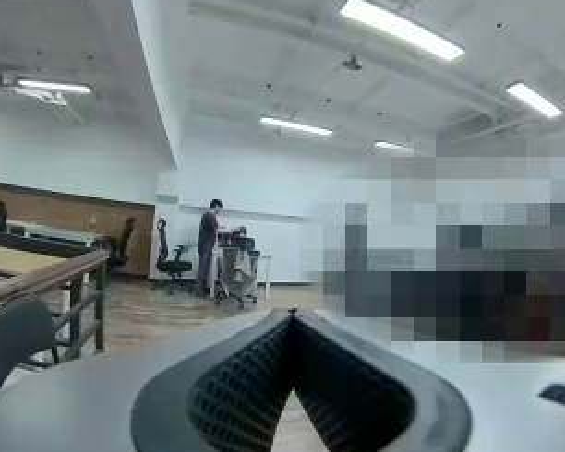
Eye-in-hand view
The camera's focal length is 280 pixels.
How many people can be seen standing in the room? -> One person is standing in view.
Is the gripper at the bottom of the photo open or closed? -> The tips of its two fingers are together, so it looks closed.
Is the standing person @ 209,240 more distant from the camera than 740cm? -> No.
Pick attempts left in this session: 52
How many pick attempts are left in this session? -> 52 pick attempts
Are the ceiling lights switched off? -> No, the ceiling lights are on.
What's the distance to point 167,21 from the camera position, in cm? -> 171cm.
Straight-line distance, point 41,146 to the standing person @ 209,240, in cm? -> 369cm.
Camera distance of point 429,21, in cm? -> 239cm.
